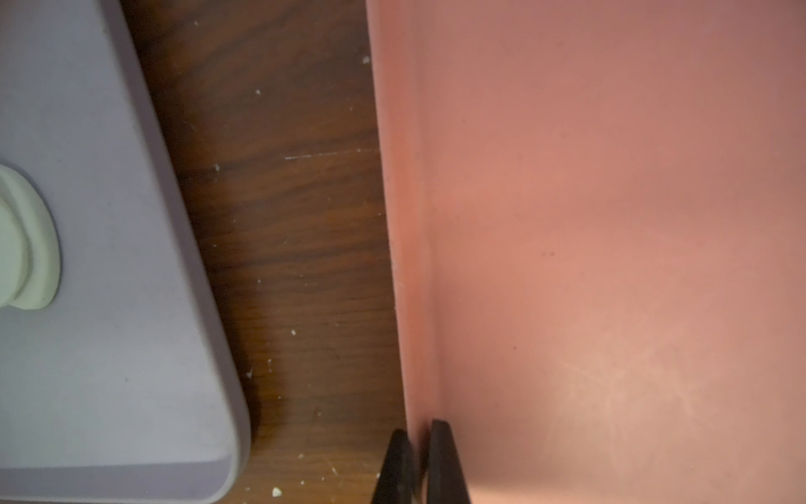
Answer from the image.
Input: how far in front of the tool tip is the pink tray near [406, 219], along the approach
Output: The pink tray near [406, 219] is 2.0 cm ahead.
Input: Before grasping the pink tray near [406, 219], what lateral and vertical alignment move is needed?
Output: Translate 0.1 cm to the right and 5.9 cm up.
